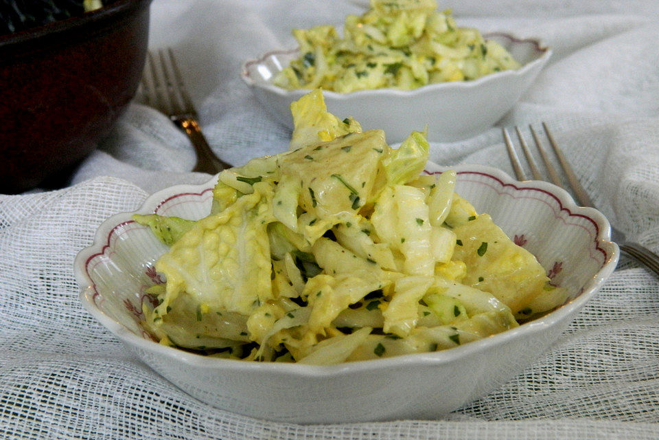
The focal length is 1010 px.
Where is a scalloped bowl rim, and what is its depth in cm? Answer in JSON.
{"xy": [358, 364], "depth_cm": 28.6}
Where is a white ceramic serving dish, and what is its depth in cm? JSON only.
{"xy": [371, 378], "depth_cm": 29.0}
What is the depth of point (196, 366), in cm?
29.8
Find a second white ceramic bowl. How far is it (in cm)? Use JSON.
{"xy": [414, 104], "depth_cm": 50.0}
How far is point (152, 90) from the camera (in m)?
0.647
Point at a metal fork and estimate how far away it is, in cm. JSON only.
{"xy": [176, 105], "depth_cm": 62.2}
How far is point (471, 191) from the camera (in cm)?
39.5
